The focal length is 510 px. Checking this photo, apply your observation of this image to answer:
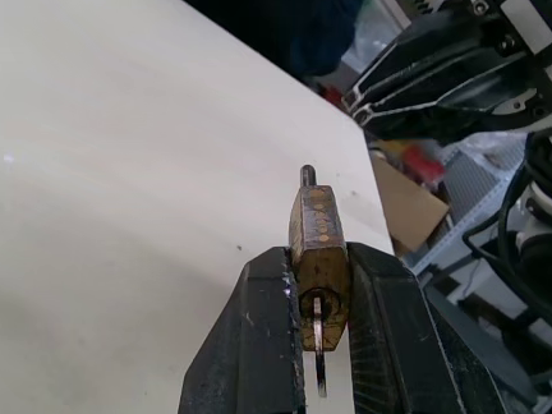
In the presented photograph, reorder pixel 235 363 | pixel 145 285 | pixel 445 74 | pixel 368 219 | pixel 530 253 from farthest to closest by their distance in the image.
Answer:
pixel 368 219 > pixel 530 253 > pixel 145 285 > pixel 445 74 > pixel 235 363

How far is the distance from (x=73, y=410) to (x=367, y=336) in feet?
0.417

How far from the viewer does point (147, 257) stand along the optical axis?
237 millimetres

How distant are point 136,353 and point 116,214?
0.081m

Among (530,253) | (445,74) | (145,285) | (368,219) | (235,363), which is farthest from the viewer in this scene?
(368,219)

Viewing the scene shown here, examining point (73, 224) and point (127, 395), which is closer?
point (127, 395)

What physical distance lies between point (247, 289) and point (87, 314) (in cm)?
13.7

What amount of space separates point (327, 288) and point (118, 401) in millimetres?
117

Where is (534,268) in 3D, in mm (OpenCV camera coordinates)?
(167, 40, 323)

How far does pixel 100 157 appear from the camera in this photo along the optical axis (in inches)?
10.76

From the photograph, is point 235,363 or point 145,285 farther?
point 145,285

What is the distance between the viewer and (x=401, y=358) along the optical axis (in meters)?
0.064

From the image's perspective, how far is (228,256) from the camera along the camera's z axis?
0.919ft

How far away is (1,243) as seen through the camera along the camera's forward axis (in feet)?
0.632

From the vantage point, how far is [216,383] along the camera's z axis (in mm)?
63

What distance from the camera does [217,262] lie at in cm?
27.0

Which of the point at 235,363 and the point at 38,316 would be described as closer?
the point at 235,363

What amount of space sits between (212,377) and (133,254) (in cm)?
17.9

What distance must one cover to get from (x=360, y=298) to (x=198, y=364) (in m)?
0.029

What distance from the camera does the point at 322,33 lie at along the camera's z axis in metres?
0.850

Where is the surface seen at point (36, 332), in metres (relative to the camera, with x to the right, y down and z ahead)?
(-0.084, 0.044, 0.173)

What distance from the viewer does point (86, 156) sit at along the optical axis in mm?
266

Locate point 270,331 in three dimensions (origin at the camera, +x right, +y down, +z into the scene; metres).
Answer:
(-0.001, 0.017, 0.068)
